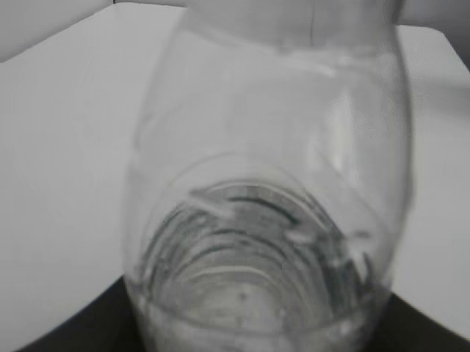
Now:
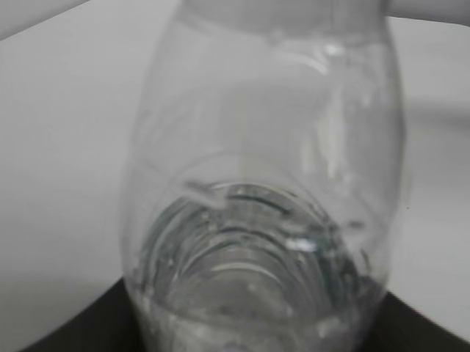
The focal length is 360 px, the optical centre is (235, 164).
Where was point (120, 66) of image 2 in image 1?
[116, 77]
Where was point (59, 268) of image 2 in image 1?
[65, 240]
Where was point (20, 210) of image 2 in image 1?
[33, 198]
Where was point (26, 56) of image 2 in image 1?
[33, 70]
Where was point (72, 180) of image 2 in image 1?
[74, 174]
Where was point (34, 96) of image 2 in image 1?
[41, 106]
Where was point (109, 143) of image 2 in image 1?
[105, 143]
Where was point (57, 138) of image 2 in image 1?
[62, 141]
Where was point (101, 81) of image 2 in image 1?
[99, 91]
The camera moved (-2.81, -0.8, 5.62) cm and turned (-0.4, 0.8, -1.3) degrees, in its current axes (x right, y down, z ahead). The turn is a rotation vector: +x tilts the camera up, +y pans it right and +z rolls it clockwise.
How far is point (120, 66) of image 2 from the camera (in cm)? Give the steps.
Match in image 1: (116, 77)
Lens distortion: small
Without the rotation = (116, 77) rotated by (0.4, -0.8, 1.3) degrees = (112, 71)
Shift in x = 112 − 120 = -8 px, too small to triangulate
Depth by eye ≈ 39.8 cm
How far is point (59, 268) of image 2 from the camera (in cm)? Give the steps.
Match in image 1: (65, 240)
Lens distortion: small
Without the rotation = (65, 240) rotated by (0.4, -0.8, 1.3) degrees = (57, 234)
Shift in y = 234 − 268 = -34 px
Pixels from centre = 234 − 164 = 70 px
Depth = (focal length × move down − pixels from centre × move ahead) ÷ shift = (360 × (-0.8) − 70 × 5.62) ÷ (-34) = (-288 − 393.4) ÷ (-34) = -681.4 ÷ (-34) = 20.0 cm
